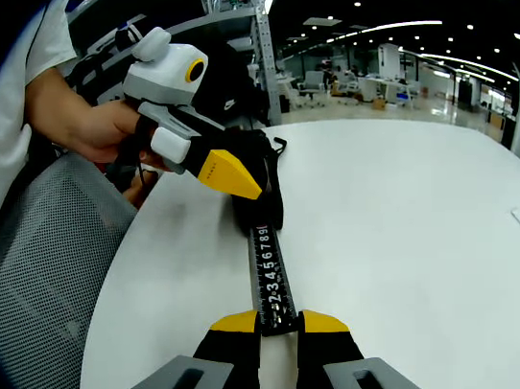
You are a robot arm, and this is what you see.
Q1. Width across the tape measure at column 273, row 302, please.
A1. About 2.5 centimetres.

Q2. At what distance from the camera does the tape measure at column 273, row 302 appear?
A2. That's 11.6 centimetres.

